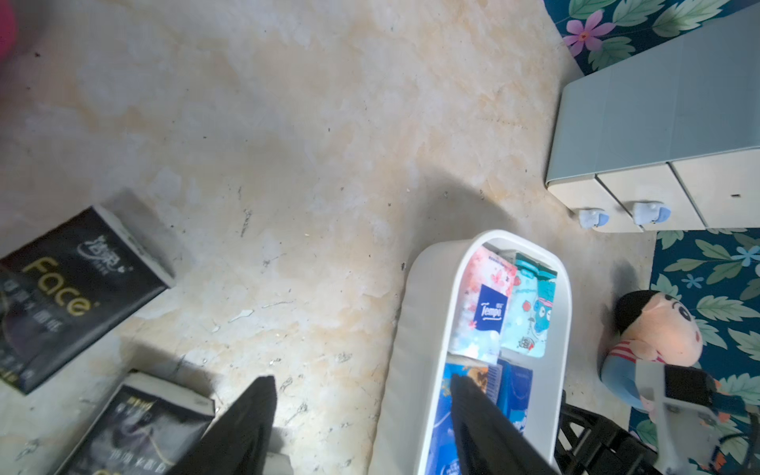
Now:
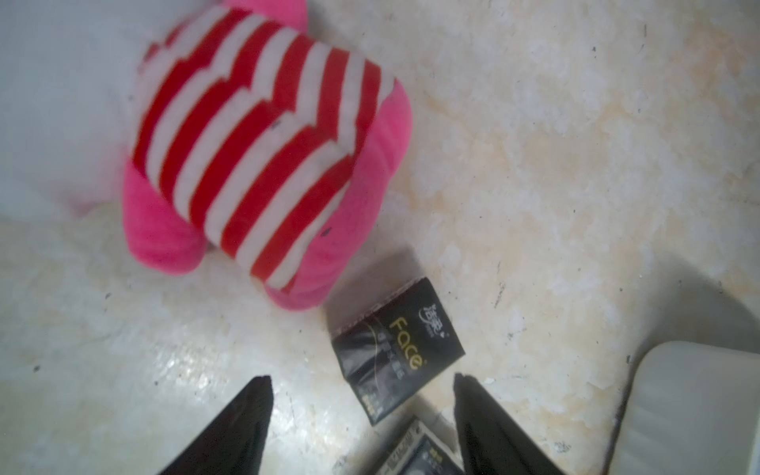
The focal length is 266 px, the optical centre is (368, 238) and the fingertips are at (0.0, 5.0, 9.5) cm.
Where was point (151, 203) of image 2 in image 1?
out of view
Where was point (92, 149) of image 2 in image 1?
out of view
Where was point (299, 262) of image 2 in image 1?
out of view
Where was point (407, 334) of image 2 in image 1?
[58, 276]
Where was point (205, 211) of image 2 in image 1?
out of view
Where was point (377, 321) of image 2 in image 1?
[3, 269]
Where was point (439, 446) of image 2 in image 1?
[150, 392]
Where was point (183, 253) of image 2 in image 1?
out of view
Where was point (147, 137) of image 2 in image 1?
out of view
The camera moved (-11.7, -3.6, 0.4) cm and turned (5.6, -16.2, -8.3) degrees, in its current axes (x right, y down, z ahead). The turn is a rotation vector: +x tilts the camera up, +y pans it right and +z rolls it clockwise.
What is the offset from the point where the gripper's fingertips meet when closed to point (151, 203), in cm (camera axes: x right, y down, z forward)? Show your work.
Match in image 1: out of view, so can't triangulate
Depth ≈ 8.5 cm
Right of the camera = (x - centre x) × depth / focal length = (151 - 368) × 8.5 / 266 = -6.9 cm
Down from the camera = (y - centre y) × depth / focal length = (203 - 238) × 8.5 / 266 = -1.1 cm
From the fingertips = (right, down, depth) - fingertips = (-6.9, -1.1, 8.5) - (0.0, 5.0, 9.5) = (-6.9, -6.1, -1.0) cm
Would closing now pinch that exact spot? no
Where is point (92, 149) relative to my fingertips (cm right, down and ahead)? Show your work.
Match in image 1: out of view, so can't triangulate
Depth ≈ 7.7 cm
Right of the camera ≈ -8.0 cm
Down from the camera ≈ -2.4 cm
From the fingertips = (right, down, depth) - fingertips = (-8.0, -2.4, 7.7) - (0.0, 5.0, 9.5) = (-8.0, -7.4, -1.8) cm
Would closing now pinch that exact spot? no
